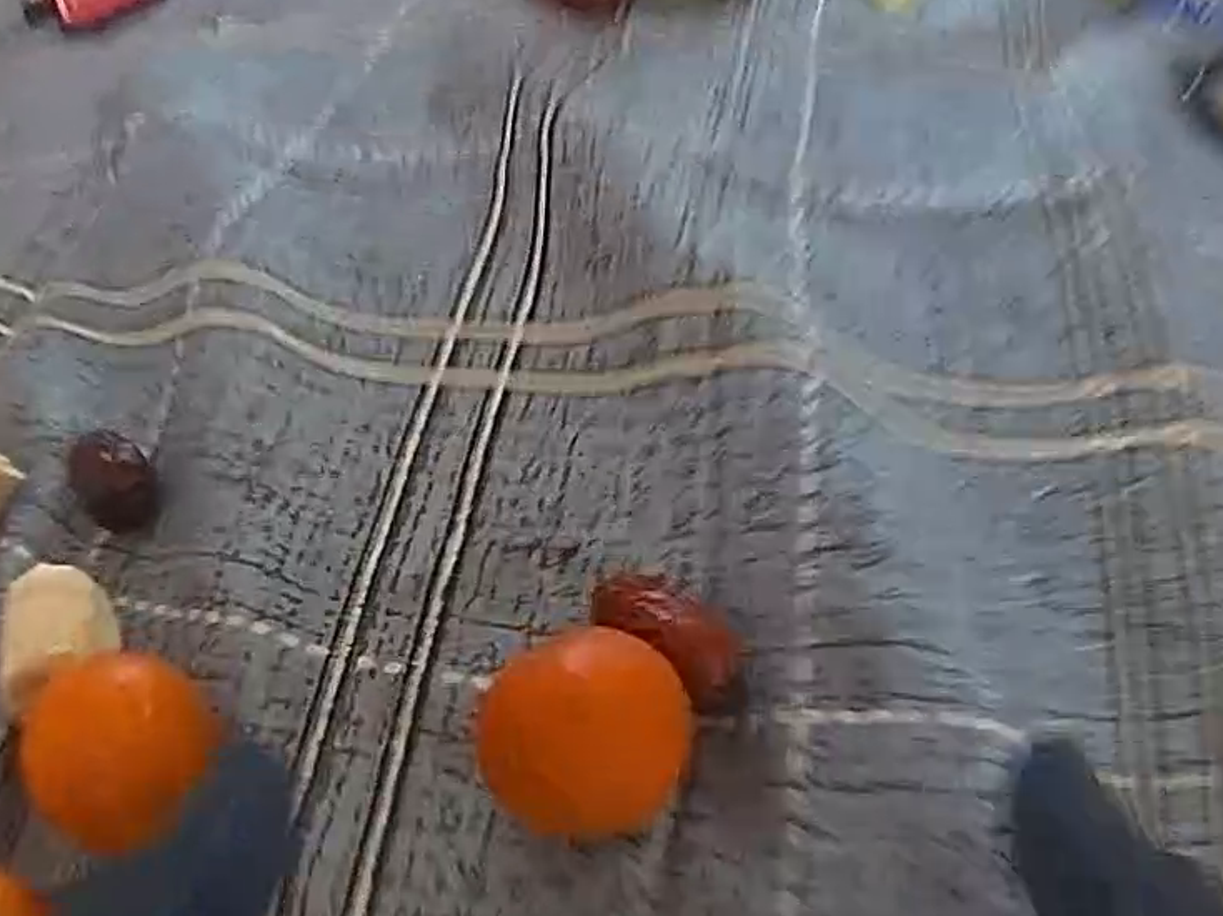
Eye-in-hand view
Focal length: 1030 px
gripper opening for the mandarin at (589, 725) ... 3cm
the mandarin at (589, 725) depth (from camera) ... 14cm
